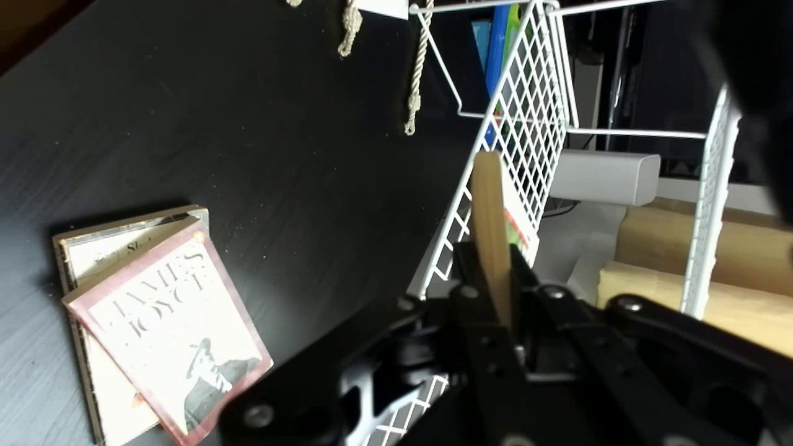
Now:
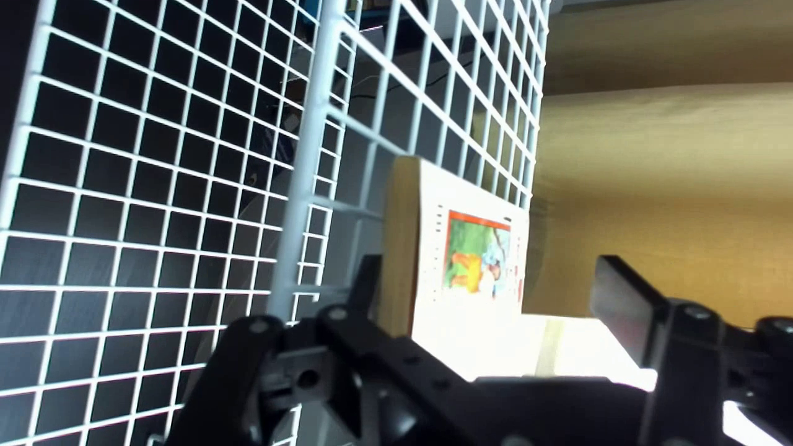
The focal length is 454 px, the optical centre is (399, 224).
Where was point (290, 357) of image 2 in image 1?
on the gripper
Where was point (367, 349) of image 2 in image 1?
on the gripper
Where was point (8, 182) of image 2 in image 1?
[430, 271]
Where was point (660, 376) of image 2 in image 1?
on the gripper
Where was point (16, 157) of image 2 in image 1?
[436, 257]
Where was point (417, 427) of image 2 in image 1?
on the gripper
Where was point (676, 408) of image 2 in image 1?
on the gripper
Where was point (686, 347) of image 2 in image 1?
on the gripper
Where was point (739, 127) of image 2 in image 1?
out of view
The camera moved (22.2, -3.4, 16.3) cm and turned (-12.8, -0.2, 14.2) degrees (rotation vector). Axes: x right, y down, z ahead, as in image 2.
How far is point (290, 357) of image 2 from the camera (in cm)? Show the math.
Match in image 1: it moves with the camera, so can't triangulate
Depth by eye: about 11.0 cm
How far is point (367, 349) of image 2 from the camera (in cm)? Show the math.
Match in image 1: it moves with the camera, so can't triangulate
Depth by eye: about 9.8 cm
